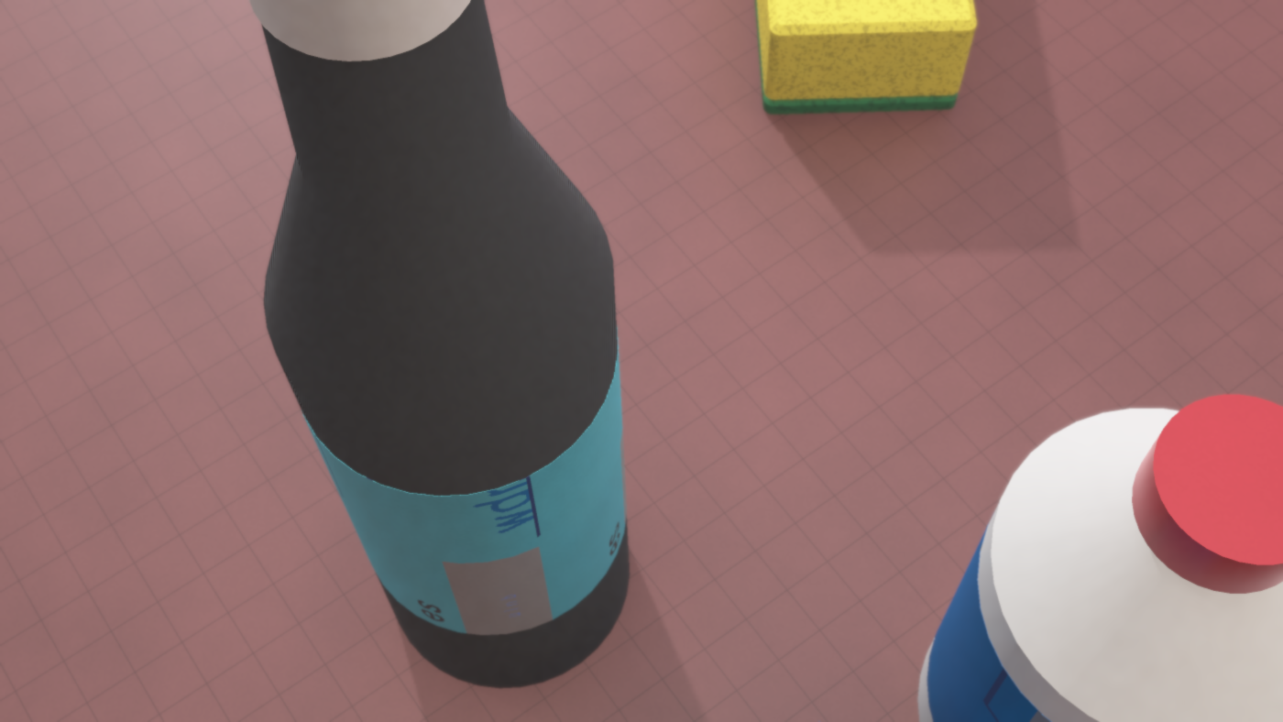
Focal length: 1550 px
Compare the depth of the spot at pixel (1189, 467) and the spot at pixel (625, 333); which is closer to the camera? spot at pixel (1189, 467)
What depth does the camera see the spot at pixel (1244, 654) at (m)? 0.261
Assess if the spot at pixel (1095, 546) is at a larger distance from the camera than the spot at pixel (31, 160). no
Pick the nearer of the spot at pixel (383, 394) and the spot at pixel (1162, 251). spot at pixel (383, 394)
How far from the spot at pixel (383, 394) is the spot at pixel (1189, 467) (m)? 0.130
